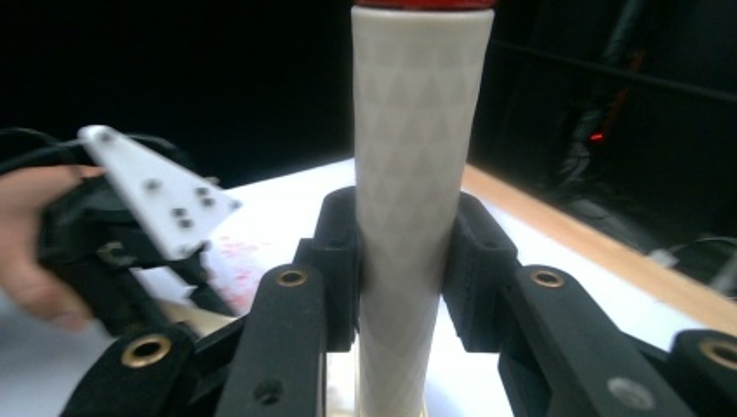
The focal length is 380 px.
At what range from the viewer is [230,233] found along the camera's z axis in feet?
1.288

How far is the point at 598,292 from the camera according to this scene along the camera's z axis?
358 millimetres

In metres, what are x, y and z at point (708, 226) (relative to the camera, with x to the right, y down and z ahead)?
(1.255, 0.069, 1.383)

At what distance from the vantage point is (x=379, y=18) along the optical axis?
0.061 metres

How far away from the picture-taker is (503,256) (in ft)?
0.248

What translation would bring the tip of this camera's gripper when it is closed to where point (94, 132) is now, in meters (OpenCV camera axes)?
(-0.121, -0.038, 0.042)

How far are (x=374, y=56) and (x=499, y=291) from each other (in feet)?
0.169

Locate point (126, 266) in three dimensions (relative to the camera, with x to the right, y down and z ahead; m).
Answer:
(-0.136, 0.033, 0.212)

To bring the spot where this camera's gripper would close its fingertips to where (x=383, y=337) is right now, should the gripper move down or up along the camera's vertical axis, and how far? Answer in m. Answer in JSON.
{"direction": "down", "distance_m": 0.028}

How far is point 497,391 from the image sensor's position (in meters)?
0.264

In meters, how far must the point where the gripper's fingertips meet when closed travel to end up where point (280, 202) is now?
0.357

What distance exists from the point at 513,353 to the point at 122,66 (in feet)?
3.355

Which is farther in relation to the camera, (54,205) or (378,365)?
(54,205)

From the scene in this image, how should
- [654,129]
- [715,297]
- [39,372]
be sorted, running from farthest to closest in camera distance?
[654,129] > [715,297] > [39,372]

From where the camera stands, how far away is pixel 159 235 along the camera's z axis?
17.7 cm

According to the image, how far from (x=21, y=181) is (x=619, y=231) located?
1.925 m

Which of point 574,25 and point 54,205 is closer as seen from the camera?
point 54,205

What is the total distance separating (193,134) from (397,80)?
106.2cm

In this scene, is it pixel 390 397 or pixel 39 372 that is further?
pixel 39 372

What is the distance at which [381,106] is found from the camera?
6.9 cm

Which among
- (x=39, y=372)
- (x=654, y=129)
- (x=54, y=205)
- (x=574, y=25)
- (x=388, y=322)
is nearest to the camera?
(x=388, y=322)

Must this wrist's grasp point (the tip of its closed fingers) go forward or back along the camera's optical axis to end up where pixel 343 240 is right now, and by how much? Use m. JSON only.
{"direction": "back", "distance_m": 0.033}

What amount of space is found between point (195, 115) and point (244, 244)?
0.743 m

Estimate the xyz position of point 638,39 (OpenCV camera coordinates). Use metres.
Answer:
(1.120, -0.700, 1.550)

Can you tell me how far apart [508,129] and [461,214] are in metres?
1.455

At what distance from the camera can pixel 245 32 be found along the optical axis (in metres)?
0.976

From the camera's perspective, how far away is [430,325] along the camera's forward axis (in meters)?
0.105
